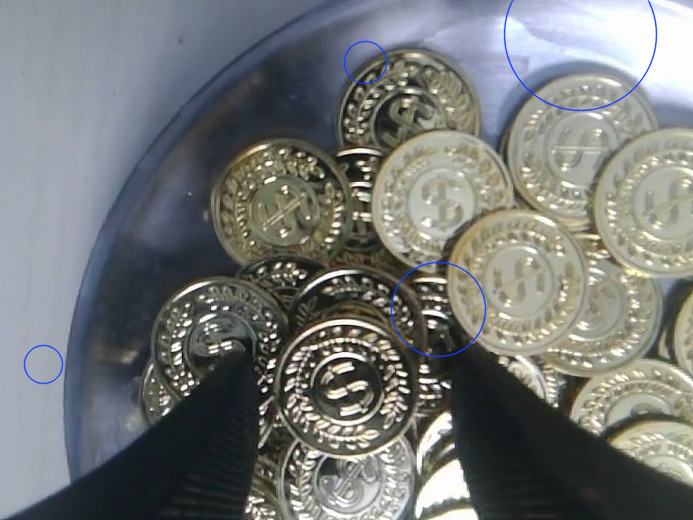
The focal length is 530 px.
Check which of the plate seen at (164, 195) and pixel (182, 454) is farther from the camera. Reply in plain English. Of the plate seen at (164, 195) and pixel (182, 454), the one with the larger depth is the plate seen at (164, 195).
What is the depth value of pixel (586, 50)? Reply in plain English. The z-distance from the camera to pixel (586, 50) is 12.4 cm.
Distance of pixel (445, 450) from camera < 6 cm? No
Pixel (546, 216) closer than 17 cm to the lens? Yes
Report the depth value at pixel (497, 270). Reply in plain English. The range from the camera to pixel (497, 270) is 12.8 cm.
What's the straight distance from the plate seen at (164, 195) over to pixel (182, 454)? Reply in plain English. Measured in 3D, the distance from the plate seen at (164, 195) to pixel (182, 454) is 6.8 cm.
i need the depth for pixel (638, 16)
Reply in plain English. Pixel (638, 16) lies at roughly 11.9 cm from the camera.
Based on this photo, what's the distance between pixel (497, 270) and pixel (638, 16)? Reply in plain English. The straight-line distance between pixel (497, 270) and pixel (638, 16) is 6.4 cm.
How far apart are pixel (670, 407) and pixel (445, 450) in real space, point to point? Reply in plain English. The actual distance between pixel (670, 407) and pixel (445, 450) is close to 5.5 cm.
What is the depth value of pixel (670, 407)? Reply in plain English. Judging by eye, pixel (670, 407) is 12.9 cm from the camera.
